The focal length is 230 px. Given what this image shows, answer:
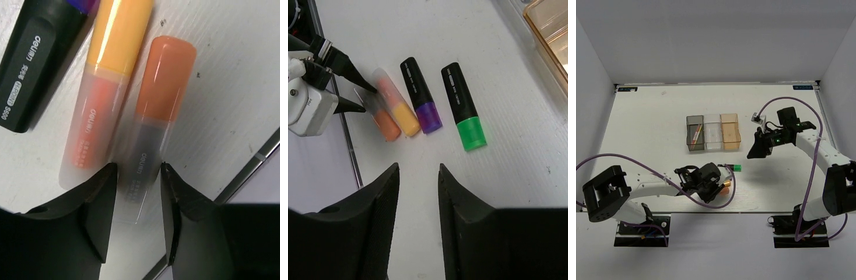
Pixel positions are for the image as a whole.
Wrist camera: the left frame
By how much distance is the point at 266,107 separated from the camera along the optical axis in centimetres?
14.3

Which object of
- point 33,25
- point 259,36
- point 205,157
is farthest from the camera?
point 205,157

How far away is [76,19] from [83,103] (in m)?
0.040

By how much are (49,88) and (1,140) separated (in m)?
0.046

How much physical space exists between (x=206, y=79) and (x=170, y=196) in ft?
0.252

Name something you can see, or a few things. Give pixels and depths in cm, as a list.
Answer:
- frosted orange-capped tube (159, 105): 12.4 cm
- yellow-capped twin (107, 87): 11.8 cm

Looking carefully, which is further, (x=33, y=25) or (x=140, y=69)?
(x=140, y=69)

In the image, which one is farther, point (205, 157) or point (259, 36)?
point (205, 157)

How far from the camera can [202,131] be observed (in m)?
0.145

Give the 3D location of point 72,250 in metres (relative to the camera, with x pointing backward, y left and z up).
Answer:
(-0.066, 0.019, -0.032)

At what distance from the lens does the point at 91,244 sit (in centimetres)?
8.6

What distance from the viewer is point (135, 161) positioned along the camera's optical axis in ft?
0.455

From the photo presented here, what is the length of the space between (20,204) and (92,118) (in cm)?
8.4

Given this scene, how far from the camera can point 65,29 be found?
0.108 m

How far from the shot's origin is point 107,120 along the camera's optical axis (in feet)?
0.412

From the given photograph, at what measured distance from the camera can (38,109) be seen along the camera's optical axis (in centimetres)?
13.3

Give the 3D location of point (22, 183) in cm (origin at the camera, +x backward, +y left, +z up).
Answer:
(-15.0, 7.6, -2.8)

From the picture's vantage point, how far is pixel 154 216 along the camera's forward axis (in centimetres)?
16.7
